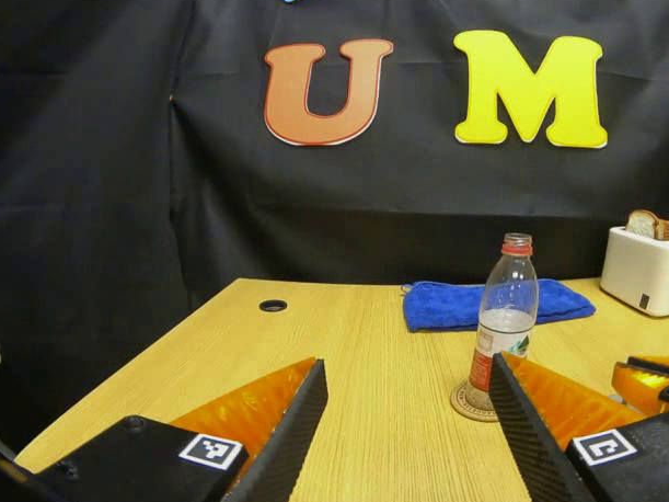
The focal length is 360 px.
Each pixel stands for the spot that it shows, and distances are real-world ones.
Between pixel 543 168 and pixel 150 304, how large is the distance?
2.980 feet

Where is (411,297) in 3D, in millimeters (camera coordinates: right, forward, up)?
(128, 583, -92)

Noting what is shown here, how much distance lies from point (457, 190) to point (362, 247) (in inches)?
8.93

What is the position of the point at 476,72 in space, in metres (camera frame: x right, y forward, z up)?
(0.265, 0.562, 0.398)

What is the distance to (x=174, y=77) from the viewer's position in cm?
69.5

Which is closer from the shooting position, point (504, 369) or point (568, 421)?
point (568, 421)

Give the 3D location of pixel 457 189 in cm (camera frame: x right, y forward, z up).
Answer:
(22.9, 61.9, 13.2)

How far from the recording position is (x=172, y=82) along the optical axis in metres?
0.692

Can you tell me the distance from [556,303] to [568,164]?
31.5 centimetres

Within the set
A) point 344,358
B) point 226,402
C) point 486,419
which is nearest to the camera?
point 226,402

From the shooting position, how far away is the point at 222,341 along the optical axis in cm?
48.2

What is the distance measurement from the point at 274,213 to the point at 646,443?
0.732 metres

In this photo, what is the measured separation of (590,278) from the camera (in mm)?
622

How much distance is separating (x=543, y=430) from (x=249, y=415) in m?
0.094

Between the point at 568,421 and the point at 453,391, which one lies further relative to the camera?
the point at 453,391

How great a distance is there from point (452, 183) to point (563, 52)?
415 mm

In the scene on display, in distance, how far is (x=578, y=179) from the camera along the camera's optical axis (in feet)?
1.817

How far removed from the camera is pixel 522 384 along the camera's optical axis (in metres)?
0.108

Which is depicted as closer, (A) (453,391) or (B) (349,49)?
(A) (453,391)

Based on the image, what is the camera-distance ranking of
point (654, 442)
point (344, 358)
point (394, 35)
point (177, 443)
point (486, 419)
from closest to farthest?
1. point (654, 442)
2. point (177, 443)
3. point (486, 419)
4. point (344, 358)
5. point (394, 35)

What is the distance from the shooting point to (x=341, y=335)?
500mm

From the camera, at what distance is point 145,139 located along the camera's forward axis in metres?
0.666

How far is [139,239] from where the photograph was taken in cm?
69.6
